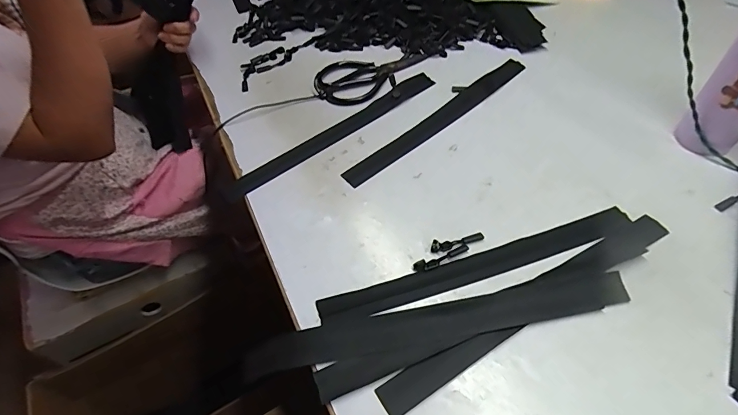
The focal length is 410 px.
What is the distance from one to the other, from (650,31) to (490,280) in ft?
1.921

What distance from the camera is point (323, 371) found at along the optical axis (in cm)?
37.4

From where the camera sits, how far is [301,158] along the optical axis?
550 millimetres

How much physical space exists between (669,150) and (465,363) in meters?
0.392

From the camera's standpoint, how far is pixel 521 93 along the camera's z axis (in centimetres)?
61.0

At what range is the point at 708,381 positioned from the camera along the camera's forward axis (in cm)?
35.3

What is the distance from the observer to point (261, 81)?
26.04 inches

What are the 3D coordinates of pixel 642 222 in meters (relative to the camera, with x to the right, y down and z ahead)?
(0.304, 0.016, 0.458)

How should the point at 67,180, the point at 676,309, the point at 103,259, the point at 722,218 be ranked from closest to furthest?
the point at 676,309
the point at 722,218
the point at 67,180
the point at 103,259

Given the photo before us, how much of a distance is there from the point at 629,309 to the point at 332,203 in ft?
1.078

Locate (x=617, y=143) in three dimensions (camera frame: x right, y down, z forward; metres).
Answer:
(0.323, -0.083, 0.536)

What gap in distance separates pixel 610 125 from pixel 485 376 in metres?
0.395

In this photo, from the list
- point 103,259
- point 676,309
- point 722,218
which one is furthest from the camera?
point 103,259

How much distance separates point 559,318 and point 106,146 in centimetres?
56.3

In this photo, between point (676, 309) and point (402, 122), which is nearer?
point (676, 309)

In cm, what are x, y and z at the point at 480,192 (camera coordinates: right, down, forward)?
(13.4, -1.8, 49.7)

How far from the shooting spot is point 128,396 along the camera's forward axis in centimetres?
87.2

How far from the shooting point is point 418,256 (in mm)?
446

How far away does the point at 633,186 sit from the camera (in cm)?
49.2

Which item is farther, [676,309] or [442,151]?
[442,151]

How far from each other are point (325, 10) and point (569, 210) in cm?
55.8

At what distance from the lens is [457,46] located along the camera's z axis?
0.691m

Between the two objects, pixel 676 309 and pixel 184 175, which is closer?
pixel 676 309
